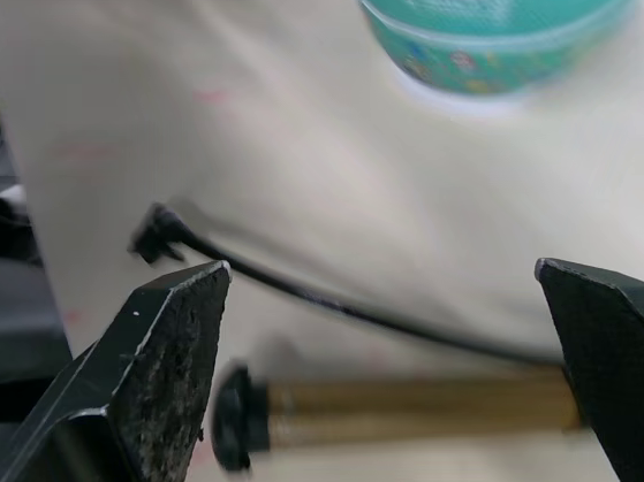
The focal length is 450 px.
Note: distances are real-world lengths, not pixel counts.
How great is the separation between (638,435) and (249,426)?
0.132 m

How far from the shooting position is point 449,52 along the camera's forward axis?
0.250m

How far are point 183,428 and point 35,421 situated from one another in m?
0.024

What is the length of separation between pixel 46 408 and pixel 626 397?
0.085 meters

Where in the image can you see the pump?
(421,395)

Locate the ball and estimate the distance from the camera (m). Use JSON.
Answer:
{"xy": [490, 20], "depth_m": 0.229}

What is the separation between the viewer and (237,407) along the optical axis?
16.7 cm

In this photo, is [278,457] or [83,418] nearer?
[83,418]

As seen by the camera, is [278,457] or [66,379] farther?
[278,457]

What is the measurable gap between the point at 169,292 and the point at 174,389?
1.5 centimetres

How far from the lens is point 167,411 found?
69 mm

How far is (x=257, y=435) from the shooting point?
0.166 metres

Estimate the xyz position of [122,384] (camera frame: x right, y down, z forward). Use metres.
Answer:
(-0.026, 0.019, 0.058)

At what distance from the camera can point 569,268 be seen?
0.087 metres

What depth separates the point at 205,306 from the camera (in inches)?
3.46

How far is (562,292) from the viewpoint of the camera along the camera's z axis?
0.089 meters

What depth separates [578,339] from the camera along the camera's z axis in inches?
3.29

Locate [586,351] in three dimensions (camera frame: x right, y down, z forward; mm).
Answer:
(50, 21, 81)
